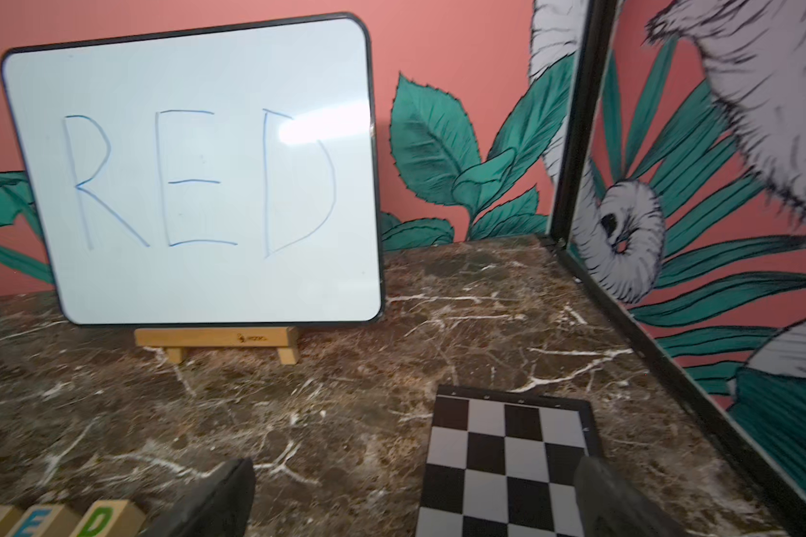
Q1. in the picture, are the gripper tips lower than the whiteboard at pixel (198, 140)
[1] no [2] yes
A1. 2

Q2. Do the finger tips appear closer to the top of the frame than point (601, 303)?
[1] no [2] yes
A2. 1

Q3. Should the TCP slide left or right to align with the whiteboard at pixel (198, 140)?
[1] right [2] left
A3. 2

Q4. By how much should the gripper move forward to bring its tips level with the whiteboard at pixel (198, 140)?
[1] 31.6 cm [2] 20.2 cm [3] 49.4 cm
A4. 1

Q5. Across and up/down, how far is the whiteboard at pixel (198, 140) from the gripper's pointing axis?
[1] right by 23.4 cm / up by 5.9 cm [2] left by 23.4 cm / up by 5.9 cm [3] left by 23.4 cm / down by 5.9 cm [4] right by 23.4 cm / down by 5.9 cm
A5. 2

